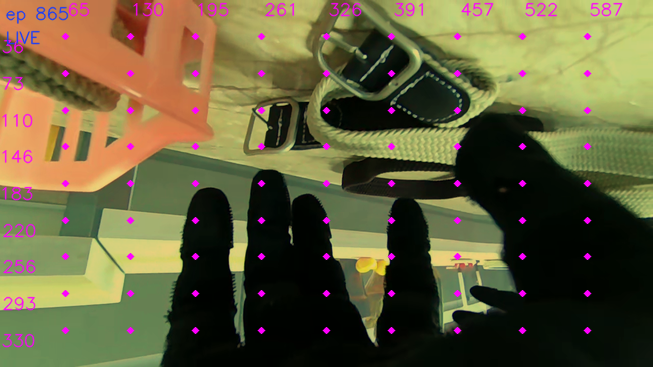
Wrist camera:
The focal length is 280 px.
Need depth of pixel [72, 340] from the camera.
26.6 cm

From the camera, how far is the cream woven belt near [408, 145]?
16.0 cm

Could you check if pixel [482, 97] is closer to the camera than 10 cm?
no

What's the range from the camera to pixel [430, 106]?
14.1 cm

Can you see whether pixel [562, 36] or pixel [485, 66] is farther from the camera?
pixel [485, 66]

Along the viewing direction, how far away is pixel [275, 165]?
41.3 cm

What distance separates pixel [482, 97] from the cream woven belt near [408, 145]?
4.4 cm

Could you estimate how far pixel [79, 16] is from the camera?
7.0 cm

